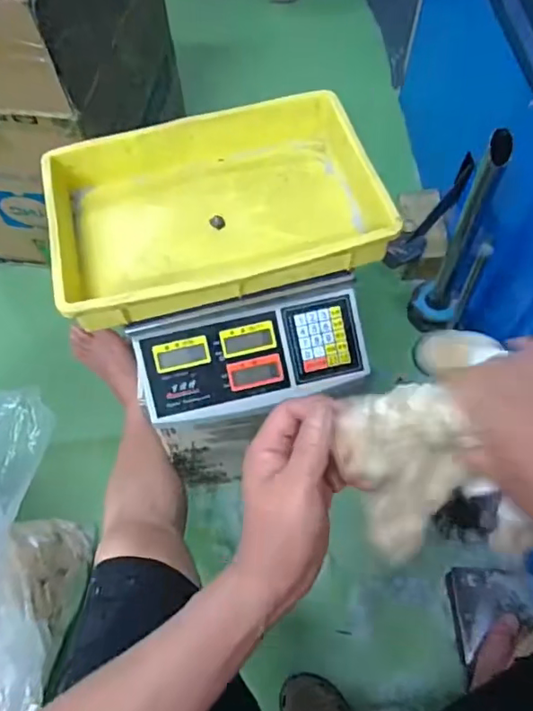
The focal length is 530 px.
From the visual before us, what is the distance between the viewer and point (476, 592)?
0.849m

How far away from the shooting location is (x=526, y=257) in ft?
3.234

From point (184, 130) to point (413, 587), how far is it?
799 millimetres

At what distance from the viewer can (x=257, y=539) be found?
0.349 meters

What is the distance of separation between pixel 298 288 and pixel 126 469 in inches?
14.16

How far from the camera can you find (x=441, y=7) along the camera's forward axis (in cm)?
116.0

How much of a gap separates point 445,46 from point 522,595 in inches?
43.85

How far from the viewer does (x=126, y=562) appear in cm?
58.4

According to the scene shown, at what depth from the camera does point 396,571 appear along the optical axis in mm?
909

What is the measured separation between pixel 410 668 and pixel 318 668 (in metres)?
0.154

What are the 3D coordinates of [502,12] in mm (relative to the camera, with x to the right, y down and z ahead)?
(388, -563, 869)

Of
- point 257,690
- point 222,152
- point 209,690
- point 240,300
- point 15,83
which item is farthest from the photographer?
point 15,83

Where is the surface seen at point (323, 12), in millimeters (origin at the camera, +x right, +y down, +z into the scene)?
(197, -1185, 1830)

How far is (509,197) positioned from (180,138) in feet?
2.053

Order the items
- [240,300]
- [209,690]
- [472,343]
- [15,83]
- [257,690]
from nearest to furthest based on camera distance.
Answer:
[209,690] → [472,343] → [240,300] → [257,690] → [15,83]

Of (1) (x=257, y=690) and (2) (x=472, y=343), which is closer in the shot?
(2) (x=472, y=343)

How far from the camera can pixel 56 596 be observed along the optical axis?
825 millimetres

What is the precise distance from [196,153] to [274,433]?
44.5 cm

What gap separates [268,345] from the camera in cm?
61.1

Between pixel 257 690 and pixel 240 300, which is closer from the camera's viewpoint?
pixel 240 300

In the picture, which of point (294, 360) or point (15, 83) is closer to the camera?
point (294, 360)

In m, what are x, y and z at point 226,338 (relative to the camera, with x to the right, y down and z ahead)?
(-0.046, -0.019, 0.605)

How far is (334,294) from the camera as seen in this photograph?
607mm
